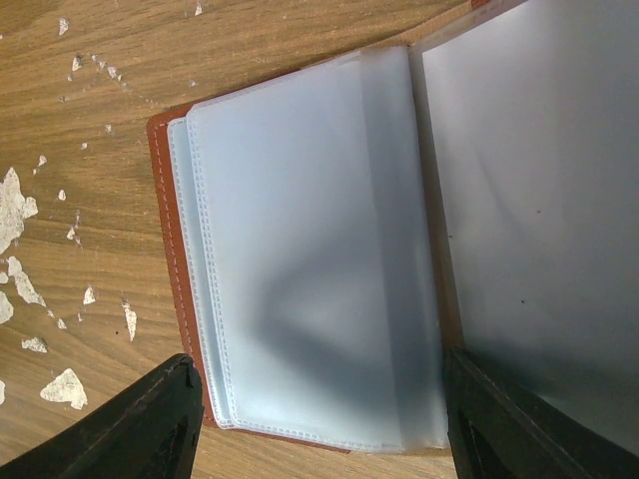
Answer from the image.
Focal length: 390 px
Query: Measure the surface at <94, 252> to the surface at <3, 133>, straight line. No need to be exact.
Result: They're about 7 centimetres apart.
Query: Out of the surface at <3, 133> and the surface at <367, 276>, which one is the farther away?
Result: That's the surface at <3, 133>.
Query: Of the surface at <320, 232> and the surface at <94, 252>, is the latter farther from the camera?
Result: yep
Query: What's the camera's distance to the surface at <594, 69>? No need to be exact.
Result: I'd estimate 8 centimetres.
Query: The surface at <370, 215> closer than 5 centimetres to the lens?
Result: nope
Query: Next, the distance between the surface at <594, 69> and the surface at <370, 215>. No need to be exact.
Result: My estimate is 5 centimetres.
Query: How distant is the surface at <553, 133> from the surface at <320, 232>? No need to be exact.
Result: roughly 5 centimetres
